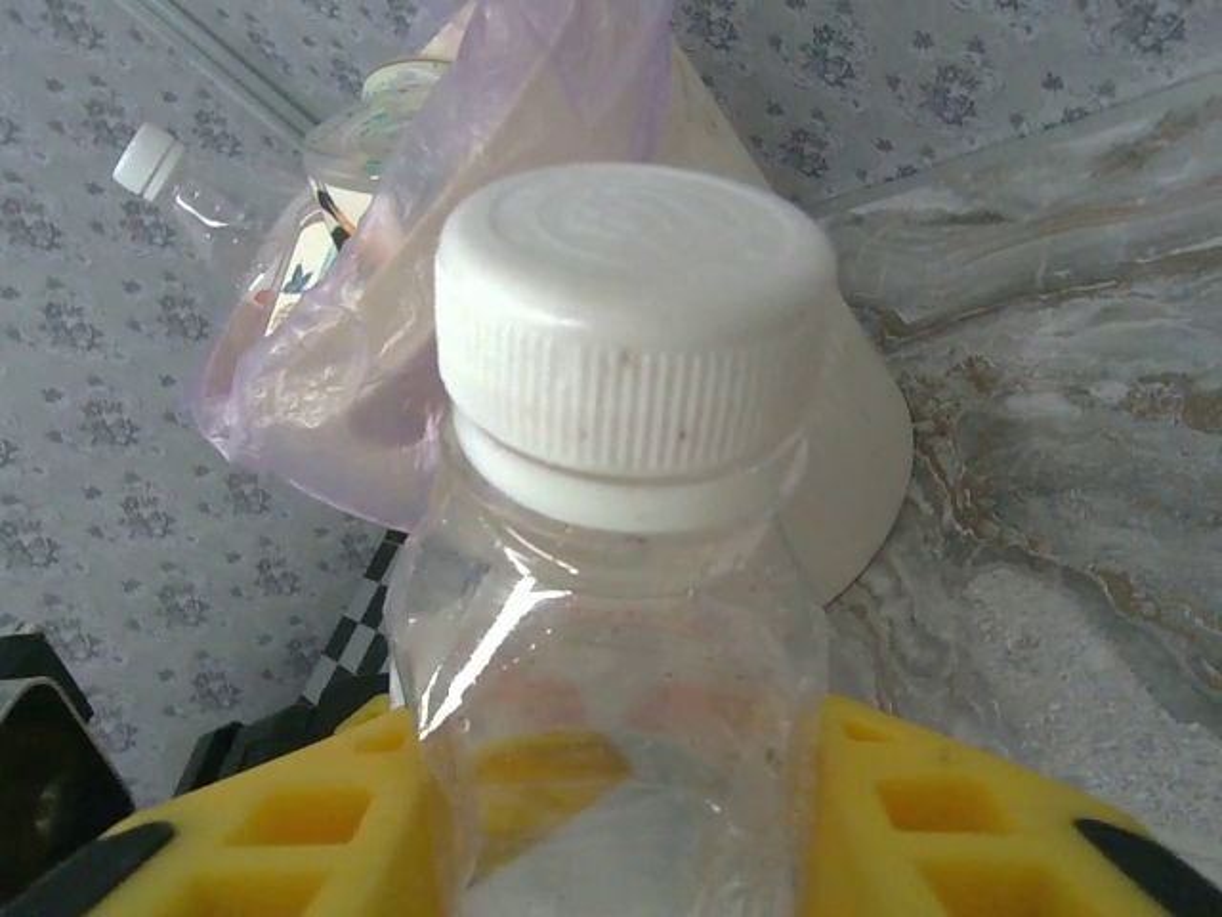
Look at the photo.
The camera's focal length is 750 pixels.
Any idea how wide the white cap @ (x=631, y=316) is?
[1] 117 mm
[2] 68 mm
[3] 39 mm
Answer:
3
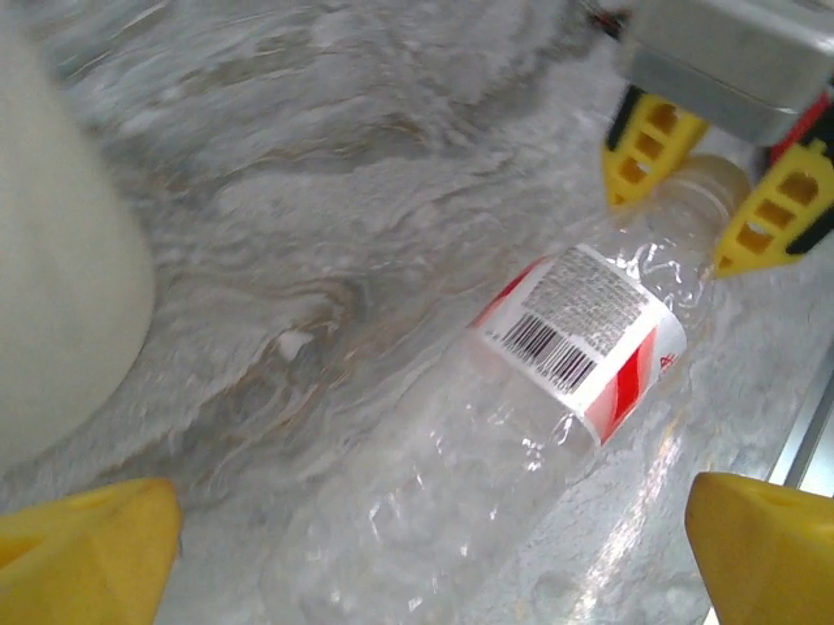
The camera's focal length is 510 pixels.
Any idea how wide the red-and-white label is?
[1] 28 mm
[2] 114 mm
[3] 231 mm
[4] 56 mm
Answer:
4
